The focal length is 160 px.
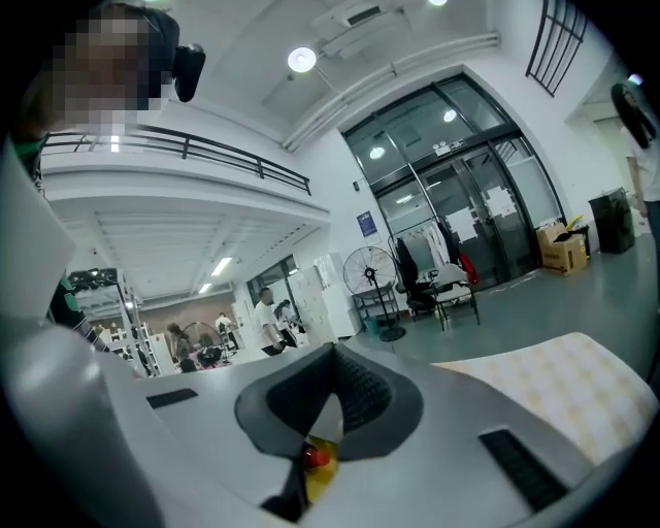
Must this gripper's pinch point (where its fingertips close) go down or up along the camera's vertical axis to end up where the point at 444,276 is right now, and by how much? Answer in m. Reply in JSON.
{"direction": "down", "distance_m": 0.106}

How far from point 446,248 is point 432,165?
1.813 m

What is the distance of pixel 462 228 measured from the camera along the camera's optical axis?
7.982ft

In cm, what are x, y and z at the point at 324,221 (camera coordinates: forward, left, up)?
(329.9, 18.9, 98.4)

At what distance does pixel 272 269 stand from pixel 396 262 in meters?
4.178

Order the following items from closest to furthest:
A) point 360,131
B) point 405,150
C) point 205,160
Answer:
1. point 205,160
2. point 405,150
3. point 360,131

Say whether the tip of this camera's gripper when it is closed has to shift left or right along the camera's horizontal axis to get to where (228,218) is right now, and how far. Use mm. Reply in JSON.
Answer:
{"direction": "left", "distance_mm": 1693}

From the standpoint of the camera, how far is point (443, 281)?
6.640 ft

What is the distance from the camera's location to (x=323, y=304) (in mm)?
3341

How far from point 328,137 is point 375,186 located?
6.264 feet

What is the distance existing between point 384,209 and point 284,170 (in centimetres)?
238.8

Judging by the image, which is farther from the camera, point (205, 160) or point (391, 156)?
point (391, 156)

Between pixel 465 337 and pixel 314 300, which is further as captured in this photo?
pixel 314 300

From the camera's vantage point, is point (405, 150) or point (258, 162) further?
point (405, 150)

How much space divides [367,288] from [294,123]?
204.46 inches

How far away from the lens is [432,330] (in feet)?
6.430

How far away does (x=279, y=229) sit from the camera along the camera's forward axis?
363.7 cm

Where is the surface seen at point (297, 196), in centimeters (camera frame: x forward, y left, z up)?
(262.9, 64.2, 126.5)

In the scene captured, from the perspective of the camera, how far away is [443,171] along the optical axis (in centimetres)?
244.4

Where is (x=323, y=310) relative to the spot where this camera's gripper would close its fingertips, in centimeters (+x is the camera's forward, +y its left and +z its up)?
(326.0, 20.9, -94.0)

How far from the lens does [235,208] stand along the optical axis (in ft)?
5.890

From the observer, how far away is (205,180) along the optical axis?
143.4 cm

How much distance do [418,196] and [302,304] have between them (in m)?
3.562

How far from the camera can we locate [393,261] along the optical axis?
279.9 cm

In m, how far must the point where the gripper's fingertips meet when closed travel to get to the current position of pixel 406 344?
2.327

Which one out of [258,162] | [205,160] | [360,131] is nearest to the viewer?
[205,160]

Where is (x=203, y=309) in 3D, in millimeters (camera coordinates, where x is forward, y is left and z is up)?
(5130, 5271, -1778)
